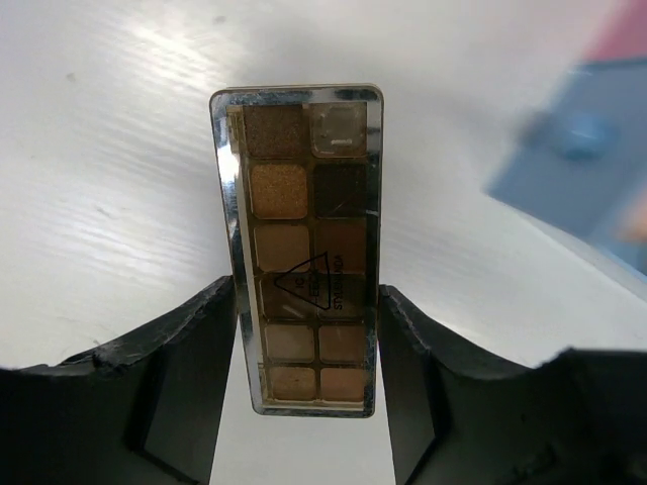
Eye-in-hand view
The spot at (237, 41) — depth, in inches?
Around 6.5 in
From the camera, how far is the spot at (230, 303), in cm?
Around 13.5 cm
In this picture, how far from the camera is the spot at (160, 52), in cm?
Around 16.3 cm
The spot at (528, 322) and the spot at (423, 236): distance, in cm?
Around 9.3 cm
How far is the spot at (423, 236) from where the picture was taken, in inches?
Around 8.2 in
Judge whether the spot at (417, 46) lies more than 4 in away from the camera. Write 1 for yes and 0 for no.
1
